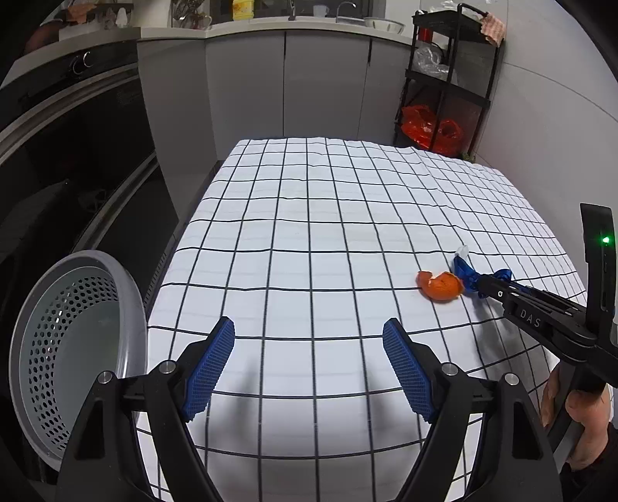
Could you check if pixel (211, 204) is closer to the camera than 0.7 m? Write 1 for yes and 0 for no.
1

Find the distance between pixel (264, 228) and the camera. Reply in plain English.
From the viewpoint of this photo, pixel (264, 228) is 0.258 m away.

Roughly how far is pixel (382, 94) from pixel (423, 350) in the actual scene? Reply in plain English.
Pixel (382, 94) and pixel (423, 350) sit about 1.113 m from each other.

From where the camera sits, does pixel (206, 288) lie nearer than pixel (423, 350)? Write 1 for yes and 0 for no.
0

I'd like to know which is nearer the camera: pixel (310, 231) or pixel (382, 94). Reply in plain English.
Out of pixel (310, 231) and pixel (382, 94), closest to the camera is pixel (310, 231).

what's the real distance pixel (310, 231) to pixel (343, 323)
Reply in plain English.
The distance from pixel (310, 231) to pixel (343, 323) is 0.113 m.

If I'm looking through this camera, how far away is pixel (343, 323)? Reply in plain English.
Pixel (343, 323) appears at a camera distance of 0.189 m.

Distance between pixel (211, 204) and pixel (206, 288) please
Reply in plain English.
Measured point to point, pixel (211, 204) and pixel (206, 288) are 0.133 m apart.

